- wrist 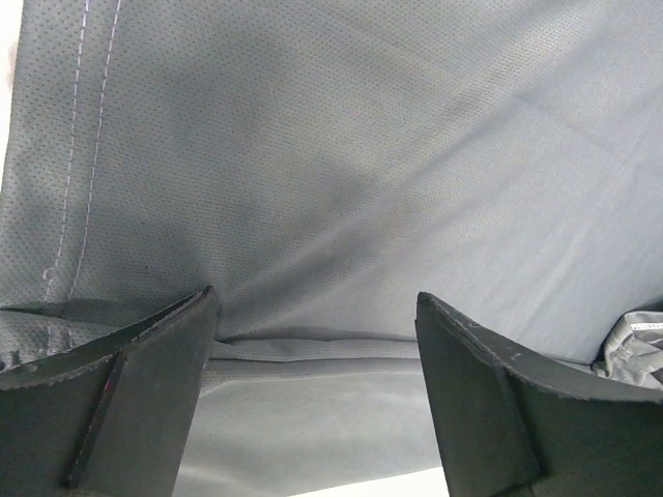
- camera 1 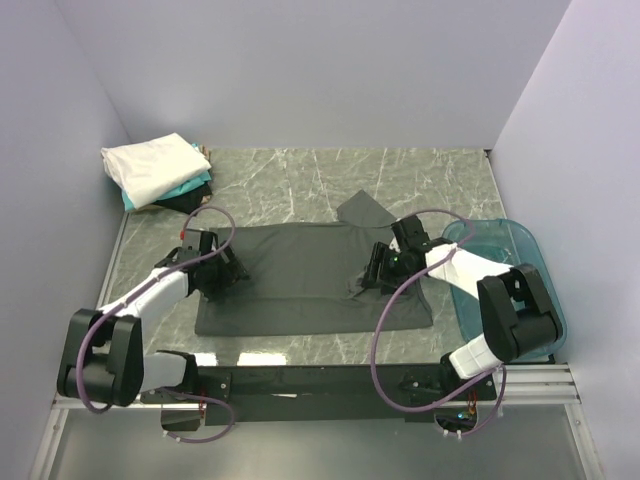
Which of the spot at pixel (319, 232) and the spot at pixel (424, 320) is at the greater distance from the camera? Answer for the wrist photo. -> spot at pixel (319, 232)
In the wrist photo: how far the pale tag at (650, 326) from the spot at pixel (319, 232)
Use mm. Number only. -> 314
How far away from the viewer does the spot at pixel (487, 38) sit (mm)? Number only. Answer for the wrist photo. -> 149
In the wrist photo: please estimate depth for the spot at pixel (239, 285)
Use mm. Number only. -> 154
